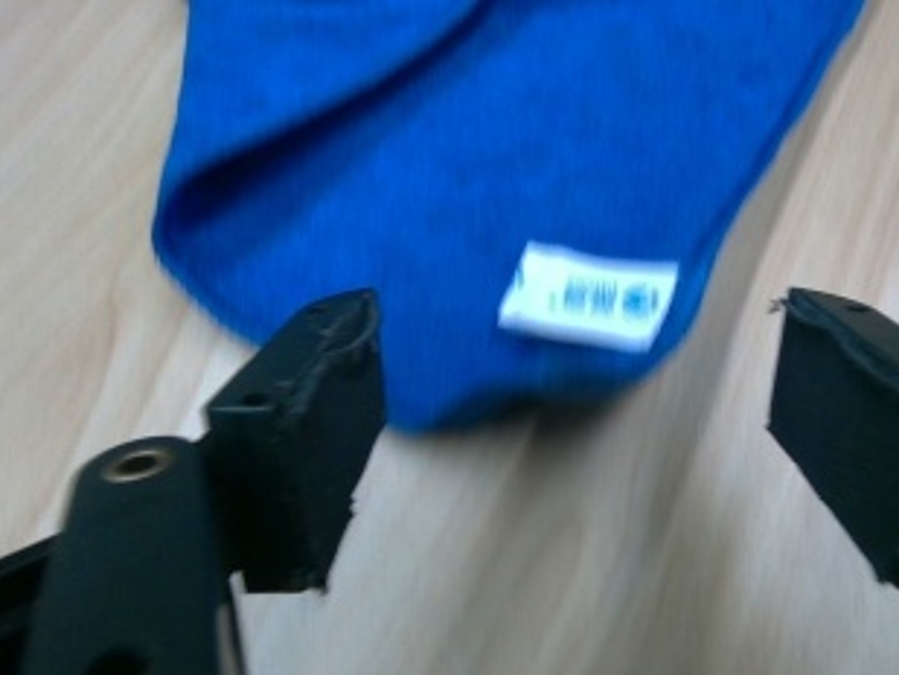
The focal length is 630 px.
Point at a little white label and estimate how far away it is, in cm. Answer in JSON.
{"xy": [589, 295], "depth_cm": 14.6}
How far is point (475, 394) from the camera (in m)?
0.141
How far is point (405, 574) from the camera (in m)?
0.128
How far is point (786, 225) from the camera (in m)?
0.156
